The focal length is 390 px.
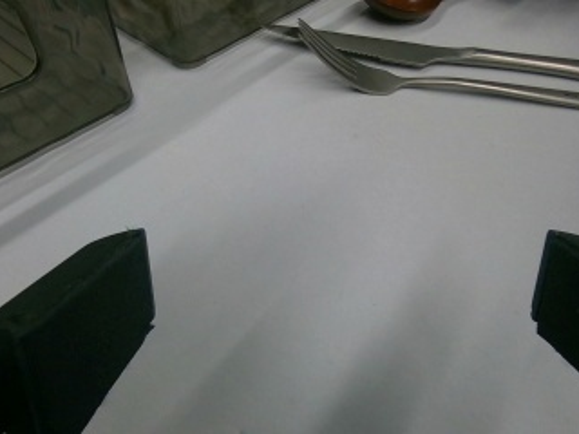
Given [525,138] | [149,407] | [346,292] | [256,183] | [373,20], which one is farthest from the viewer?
[373,20]

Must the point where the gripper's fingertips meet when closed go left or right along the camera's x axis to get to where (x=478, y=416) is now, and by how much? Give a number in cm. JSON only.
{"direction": "right", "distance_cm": 4.5}

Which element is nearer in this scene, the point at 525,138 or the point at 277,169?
the point at 277,169

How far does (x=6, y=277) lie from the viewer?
141 millimetres

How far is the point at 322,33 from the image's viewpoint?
236mm

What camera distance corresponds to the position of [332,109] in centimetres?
20.4

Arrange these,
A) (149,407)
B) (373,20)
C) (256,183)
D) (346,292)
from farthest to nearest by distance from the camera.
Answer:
1. (373,20)
2. (256,183)
3. (346,292)
4. (149,407)

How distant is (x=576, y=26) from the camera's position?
0.278 meters

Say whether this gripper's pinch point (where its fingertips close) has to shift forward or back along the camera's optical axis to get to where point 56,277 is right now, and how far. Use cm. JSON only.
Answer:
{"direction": "back", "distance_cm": 4.6}

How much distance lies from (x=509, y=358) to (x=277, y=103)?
0.504 feet

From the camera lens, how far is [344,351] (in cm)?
13.1

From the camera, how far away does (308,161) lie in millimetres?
182

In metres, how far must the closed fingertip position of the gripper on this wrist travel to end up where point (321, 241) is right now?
0.044

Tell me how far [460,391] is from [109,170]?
160 millimetres

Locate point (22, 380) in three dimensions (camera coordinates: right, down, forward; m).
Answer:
(-0.036, 0.022, 0.054)

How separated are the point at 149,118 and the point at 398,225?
12.8 centimetres

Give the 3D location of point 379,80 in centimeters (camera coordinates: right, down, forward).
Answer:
(5.0, -7.6, 21.6)

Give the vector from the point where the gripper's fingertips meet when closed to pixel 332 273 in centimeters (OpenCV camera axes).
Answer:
(0.1, 1.4, 3.5)

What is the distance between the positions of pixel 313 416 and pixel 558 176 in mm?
162

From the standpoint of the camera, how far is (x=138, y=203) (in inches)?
6.41

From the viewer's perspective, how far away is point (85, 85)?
0.169m

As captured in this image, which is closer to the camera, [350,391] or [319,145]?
[350,391]

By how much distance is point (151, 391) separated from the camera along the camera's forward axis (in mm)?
121

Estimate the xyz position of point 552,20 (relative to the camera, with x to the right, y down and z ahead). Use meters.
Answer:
(0.196, -0.146, 0.281)

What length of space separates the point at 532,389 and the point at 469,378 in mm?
22

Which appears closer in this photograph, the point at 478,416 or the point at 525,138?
the point at 478,416

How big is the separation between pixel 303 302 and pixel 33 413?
0.094 metres
